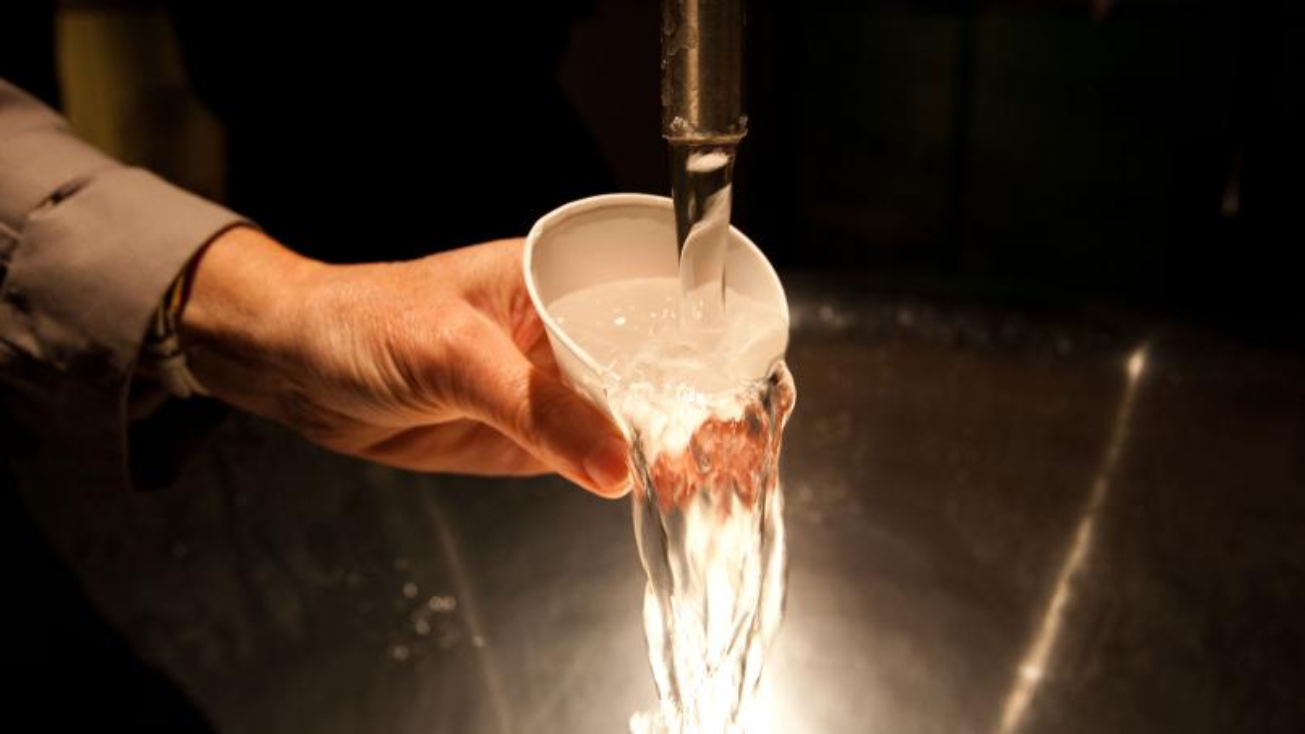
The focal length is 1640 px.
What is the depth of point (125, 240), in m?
0.526
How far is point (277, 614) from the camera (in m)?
0.579
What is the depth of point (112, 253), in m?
0.524
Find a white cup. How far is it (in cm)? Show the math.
Location: (630, 256)
Opposite edges: (527, 256), (786, 302)
Size in the image = sqrt((786 - 527)**2 + (302 - 256)**2) = 263 px
Physical size ~ 7.5 cm
Distance from the camera = focal length * physical size / size in the image = 1640 * 7.5 / 263 = 46.8 cm
